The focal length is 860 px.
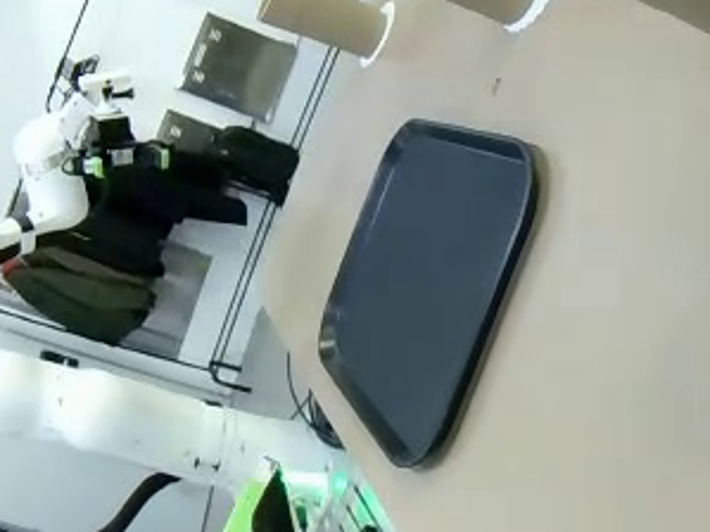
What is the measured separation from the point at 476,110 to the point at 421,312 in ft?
0.616

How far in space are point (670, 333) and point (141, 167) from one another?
381.9 centimetres

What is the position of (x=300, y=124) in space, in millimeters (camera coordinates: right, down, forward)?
(-297, -736, 4489)

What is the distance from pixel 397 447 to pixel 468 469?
0.101m

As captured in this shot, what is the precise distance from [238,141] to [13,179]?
1222 mm

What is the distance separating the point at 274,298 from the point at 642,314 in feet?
2.551

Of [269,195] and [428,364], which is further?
[269,195]

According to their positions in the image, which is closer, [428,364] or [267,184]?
[428,364]

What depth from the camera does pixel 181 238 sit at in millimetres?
4432

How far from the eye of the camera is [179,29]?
4.291m

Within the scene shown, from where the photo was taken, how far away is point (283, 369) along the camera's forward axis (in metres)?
4.028

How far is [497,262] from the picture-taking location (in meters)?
0.623

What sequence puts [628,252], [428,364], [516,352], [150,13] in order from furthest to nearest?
[150,13] > [428,364] > [516,352] > [628,252]

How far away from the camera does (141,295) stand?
4.113m

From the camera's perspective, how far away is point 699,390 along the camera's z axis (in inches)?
15.49

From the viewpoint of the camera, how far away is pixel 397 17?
107.9 cm

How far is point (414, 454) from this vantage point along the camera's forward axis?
64.9 centimetres

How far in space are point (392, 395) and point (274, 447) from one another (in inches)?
17.98

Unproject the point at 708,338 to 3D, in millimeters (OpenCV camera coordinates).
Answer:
(174, 37, 399)

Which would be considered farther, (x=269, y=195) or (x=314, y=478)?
(x=269, y=195)

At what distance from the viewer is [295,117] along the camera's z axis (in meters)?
4.481

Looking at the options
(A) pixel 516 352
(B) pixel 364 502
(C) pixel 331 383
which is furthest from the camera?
(B) pixel 364 502

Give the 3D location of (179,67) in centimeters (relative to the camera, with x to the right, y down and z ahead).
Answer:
(-92.7, -100.8, 432.6)
